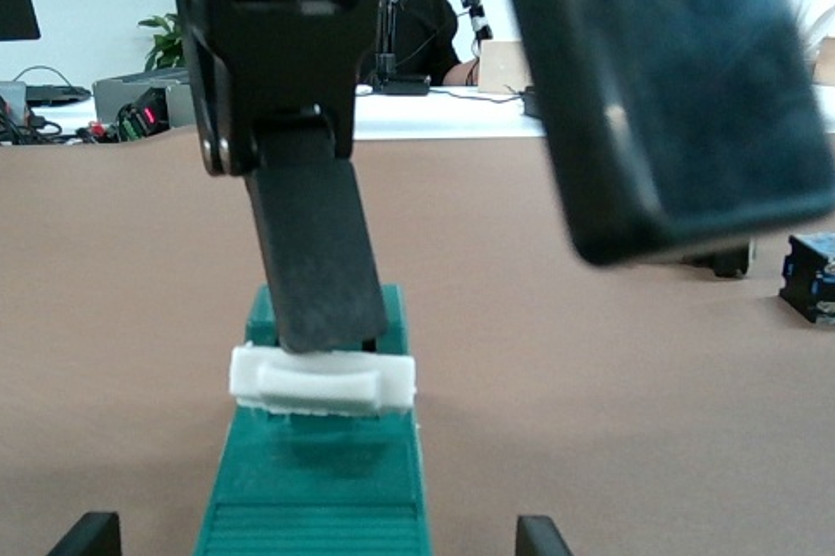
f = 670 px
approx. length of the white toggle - 4cm
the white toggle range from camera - 15cm
